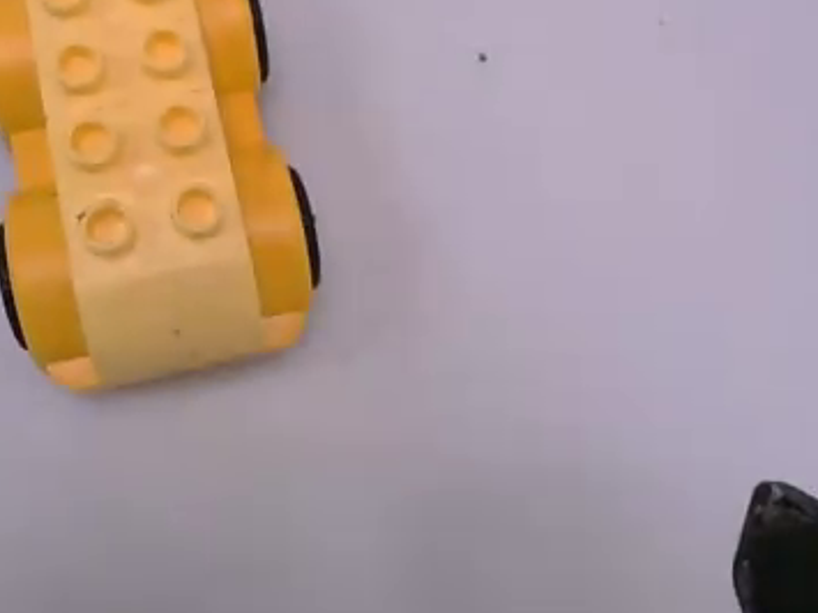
the studded yellow block @ column 155, row 245 lateral side ... left
